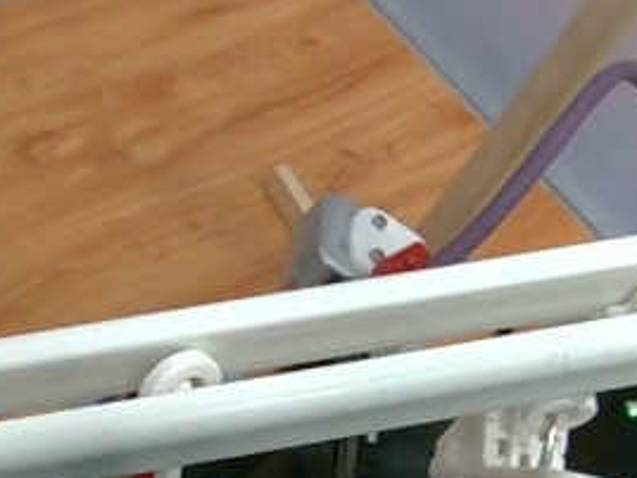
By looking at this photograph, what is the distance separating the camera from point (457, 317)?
139 mm

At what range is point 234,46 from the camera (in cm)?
87.2

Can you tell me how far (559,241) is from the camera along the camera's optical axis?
0.873 m

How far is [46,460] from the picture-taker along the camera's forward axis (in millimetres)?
118

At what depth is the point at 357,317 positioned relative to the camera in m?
0.134

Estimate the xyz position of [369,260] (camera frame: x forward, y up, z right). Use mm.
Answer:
(369, -8, 16)

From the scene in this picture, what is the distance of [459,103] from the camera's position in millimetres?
933

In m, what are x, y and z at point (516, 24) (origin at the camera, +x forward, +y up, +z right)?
(0.963, 0.183, 0.167)

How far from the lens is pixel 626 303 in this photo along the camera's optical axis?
14.8 cm

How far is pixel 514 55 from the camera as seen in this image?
3.199 ft

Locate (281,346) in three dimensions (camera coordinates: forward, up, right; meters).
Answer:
(0.133, -0.014, -0.005)

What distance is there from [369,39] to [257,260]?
284 mm

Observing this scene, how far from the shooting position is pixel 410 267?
0.372 meters
